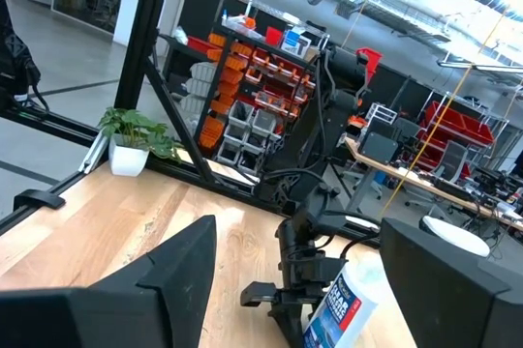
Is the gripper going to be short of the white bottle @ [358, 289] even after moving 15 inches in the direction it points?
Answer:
No
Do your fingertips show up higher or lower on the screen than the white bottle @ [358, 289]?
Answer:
Higher
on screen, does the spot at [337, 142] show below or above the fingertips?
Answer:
Above
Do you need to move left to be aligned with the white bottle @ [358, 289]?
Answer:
No
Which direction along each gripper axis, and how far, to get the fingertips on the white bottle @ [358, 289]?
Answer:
Right: 3.4 inches; down: 7.2 inches; forward: 7.3 inches
